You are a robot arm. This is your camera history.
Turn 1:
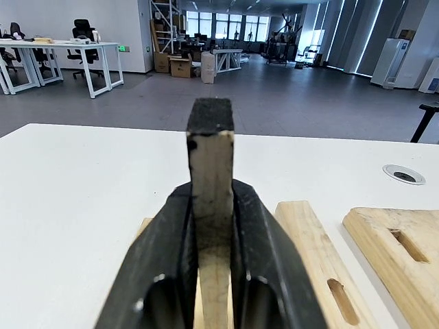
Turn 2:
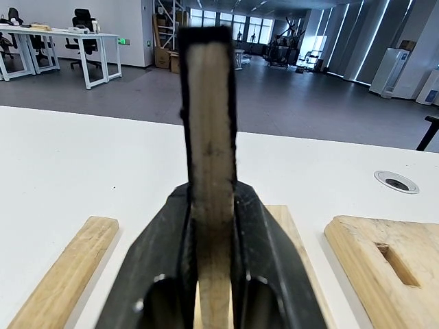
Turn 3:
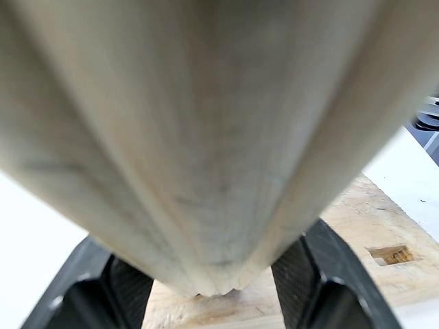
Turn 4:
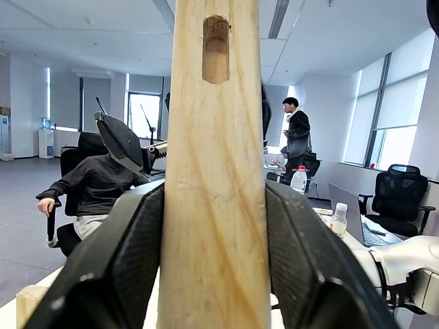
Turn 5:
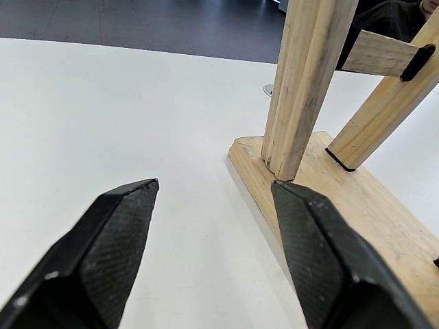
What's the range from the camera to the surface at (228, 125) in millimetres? 274 millimetres from the camera.
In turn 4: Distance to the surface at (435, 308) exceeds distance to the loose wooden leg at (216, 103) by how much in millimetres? 155 millimetres more distance.
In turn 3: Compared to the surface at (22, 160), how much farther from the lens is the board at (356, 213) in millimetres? The board at (356, 213) is farther by 95 millimetres.
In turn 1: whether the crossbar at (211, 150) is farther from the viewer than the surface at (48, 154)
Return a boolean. false
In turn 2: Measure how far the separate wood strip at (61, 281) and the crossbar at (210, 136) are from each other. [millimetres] That's roughly 141 millimetres.
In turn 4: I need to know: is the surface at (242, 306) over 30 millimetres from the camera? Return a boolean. true
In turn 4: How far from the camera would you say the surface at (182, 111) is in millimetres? It's 85 millimetres away.
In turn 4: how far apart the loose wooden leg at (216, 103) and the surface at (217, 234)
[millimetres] roughly 52 millimetres
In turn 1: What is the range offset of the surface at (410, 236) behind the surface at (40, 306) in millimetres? It's 43 millimetres deeper.
